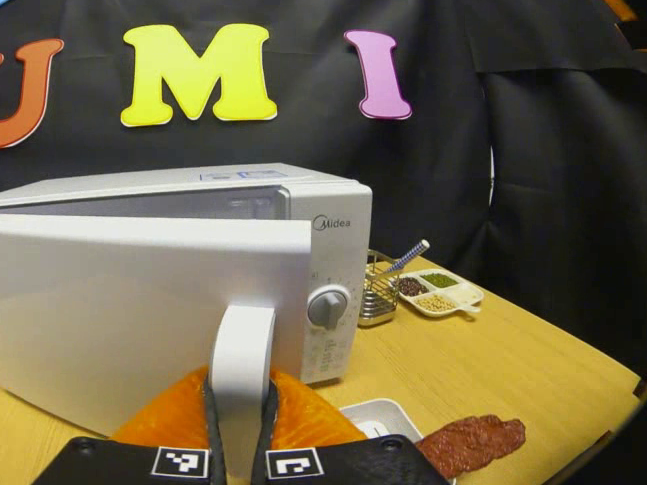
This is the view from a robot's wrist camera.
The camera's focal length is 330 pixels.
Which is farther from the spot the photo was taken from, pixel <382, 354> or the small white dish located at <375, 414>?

pixel <382, 354>

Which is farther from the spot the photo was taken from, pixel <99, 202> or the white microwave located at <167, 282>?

pixel <99, 202>

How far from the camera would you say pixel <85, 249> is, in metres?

around 0.112 m

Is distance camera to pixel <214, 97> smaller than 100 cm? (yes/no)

yes

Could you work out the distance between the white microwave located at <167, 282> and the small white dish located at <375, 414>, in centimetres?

around 24.5 cm

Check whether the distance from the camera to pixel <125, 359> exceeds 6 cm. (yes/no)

yes

